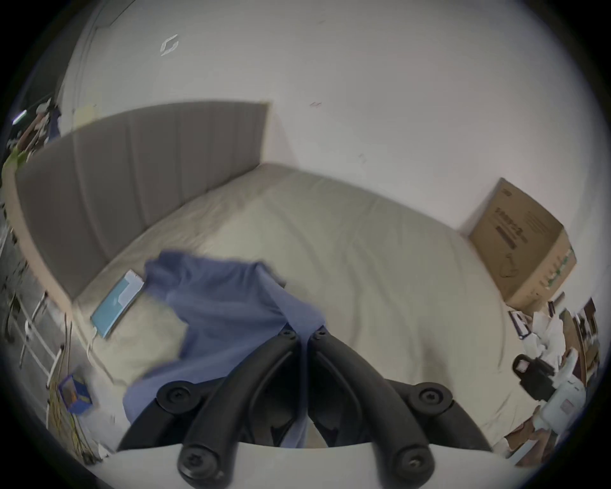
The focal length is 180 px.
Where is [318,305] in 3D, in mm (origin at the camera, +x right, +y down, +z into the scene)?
(26, 126, 365)

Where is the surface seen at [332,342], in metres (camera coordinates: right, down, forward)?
(0.013, 0.047, 0.080)

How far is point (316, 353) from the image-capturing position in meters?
0.077

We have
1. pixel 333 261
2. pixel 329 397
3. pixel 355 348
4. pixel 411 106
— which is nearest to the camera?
pixel 329 397

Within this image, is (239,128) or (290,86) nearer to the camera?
(239,128)

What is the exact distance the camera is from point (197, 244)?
42.7cm

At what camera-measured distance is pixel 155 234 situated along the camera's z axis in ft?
1.370

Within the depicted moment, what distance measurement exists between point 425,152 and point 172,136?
1.140 metres

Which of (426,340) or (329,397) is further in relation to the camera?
(426,340)

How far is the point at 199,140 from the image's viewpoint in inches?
18.95

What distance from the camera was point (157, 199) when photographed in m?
0.412

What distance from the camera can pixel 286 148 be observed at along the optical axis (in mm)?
983

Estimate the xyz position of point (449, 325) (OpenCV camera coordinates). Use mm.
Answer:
(398, 222, 367)

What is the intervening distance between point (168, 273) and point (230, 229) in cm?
22.6

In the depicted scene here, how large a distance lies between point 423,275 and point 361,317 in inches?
12.13

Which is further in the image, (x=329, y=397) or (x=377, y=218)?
(x=377, y=218)

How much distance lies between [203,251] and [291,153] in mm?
828

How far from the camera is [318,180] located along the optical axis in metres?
0.962

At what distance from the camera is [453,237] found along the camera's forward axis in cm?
83.6

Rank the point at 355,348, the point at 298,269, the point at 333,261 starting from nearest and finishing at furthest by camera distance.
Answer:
the point at 355,348, the point at 298,269, the point at 333,261

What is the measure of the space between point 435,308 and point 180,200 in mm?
870

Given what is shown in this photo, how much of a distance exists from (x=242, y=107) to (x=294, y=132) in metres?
0.366

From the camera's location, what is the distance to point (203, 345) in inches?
9.62
